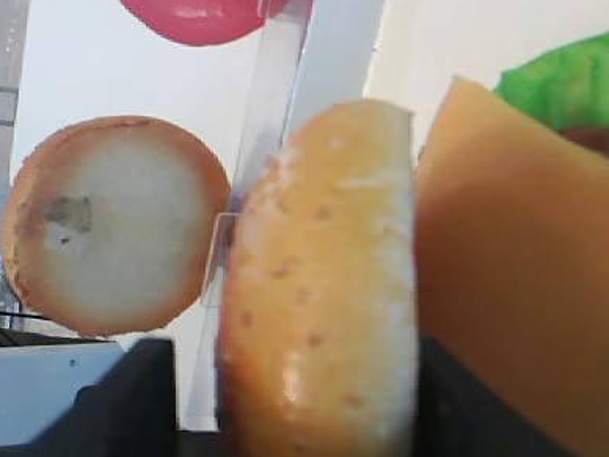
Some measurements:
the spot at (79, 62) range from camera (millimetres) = 538
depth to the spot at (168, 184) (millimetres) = 312
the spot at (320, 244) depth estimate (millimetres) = 99
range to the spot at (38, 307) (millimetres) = 303
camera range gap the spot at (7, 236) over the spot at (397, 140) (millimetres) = 183
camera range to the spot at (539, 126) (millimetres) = 153
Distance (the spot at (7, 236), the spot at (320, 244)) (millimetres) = 226
